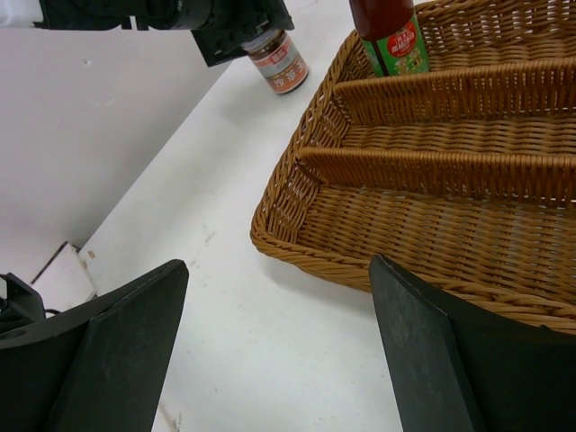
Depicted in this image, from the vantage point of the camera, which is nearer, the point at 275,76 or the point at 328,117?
the point at 328,117

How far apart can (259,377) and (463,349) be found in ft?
0.89

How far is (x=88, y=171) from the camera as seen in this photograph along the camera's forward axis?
0.65 m

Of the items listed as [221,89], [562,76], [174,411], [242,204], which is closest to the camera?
[562,76]

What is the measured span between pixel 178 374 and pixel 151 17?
34.2cm

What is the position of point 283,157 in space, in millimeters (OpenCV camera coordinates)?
(-6, -60, 343)

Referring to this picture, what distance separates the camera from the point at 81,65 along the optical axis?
585 mm

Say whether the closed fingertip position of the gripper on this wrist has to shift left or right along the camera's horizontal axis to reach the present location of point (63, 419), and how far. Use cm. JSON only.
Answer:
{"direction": "left", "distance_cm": 4.1}

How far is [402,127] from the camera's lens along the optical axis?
0.36 meters

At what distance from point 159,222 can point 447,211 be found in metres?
0.40

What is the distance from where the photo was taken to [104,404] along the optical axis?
8.4 centimetres

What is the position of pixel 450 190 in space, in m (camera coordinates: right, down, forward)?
(0.130, -0.023, 0.285)

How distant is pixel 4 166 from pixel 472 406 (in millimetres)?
708

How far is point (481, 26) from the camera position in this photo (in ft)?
1.11

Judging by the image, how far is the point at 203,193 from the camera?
0.50 meters

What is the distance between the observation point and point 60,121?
59.1cm

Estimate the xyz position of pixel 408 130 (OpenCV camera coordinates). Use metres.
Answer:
(0.119, -0.090, 0.355)

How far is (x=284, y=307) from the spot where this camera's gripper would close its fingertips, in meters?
0.19

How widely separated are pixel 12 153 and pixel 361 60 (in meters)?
0.56

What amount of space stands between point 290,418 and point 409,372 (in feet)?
0.69

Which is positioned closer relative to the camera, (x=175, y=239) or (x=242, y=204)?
(x=242, y=204)

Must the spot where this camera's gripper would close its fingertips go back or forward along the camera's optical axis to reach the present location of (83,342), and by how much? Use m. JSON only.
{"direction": "back", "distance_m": 0.074}

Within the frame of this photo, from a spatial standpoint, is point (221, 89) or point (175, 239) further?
point (221, 89)

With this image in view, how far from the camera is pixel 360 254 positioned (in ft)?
1.02

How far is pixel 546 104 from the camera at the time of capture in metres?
0.27

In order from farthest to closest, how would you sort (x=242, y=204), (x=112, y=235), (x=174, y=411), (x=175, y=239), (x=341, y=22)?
(x=112, y=235), (x=341, y=22), (x=175, y=239), (x=242, y=204), (x=174, y=411)

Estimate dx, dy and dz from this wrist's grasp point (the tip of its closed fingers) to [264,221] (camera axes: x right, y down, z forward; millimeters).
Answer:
(-17, -17, 164)
